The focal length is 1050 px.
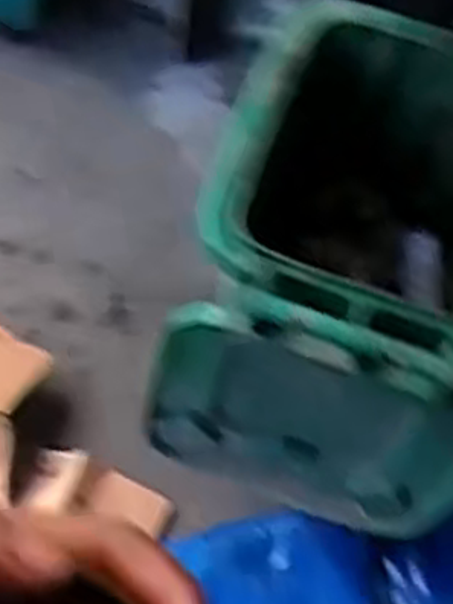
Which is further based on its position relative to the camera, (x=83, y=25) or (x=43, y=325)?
(x=83, y=25)

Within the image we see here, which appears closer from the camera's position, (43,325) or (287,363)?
(287,363)

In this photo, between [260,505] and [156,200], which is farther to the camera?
[156,200]

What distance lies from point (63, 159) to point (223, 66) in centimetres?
32.3

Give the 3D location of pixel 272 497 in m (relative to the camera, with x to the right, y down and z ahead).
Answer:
(0.062, 0.268, 1.434)

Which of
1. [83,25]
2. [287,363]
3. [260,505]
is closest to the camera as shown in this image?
[287,363]

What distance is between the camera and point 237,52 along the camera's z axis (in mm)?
1814

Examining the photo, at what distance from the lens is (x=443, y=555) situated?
1.47 m

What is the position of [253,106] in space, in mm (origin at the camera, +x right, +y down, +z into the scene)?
(30, -218, 1172)

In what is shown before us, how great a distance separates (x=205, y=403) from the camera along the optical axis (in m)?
1.33

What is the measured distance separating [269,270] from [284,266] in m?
0.02

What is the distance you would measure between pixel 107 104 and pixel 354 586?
0.88 metres

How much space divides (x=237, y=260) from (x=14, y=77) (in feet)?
2.73

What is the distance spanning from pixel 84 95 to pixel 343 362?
877mm

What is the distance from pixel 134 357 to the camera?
147.1 cm

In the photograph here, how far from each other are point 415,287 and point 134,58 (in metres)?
0.70

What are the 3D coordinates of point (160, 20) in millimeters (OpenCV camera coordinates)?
(-114, -485, 1807)

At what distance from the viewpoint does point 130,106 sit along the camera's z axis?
1.76 metres

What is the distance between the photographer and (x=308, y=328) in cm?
105.2

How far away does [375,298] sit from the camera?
3.569ft

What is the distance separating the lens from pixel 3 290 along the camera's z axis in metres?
1.60

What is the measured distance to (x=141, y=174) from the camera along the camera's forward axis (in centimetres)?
168.7

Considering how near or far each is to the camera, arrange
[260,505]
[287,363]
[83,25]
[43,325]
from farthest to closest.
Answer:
1. [83,25]
2. [43,325]
3. [260,505]
4. [287,363]
